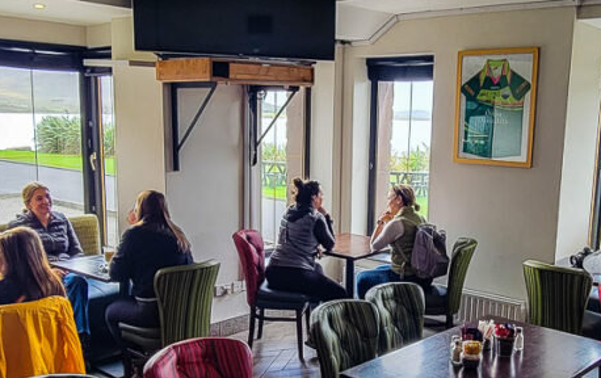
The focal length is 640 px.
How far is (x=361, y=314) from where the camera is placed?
320 centimetres

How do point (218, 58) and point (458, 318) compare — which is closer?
point (218, 58)

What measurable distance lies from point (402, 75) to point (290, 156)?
1311 millimetres

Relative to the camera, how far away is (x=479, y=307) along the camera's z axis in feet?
17.0

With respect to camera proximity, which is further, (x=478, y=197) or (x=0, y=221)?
(x=0, y=221)

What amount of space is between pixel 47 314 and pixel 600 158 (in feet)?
15.2

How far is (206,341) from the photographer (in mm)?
2586

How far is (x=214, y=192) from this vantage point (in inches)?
230

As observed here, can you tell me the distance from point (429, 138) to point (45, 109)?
11.7 ft

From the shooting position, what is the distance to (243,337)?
5.41m

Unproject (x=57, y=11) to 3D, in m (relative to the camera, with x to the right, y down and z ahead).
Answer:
(-1.84, -1.35, 5.19)

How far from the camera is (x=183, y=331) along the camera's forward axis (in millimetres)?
4012

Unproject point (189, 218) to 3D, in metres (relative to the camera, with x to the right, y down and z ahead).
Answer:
(-0.94, 0.27, 5.68)

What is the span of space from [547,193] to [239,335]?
281 cm

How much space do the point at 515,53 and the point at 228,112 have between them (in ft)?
8.29

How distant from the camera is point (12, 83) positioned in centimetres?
599

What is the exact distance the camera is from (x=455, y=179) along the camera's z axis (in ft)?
17.2

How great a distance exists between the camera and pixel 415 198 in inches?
203

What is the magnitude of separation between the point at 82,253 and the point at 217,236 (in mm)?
1204

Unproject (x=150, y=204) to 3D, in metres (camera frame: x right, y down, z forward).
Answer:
(-0.95, 0.11, 4.25)
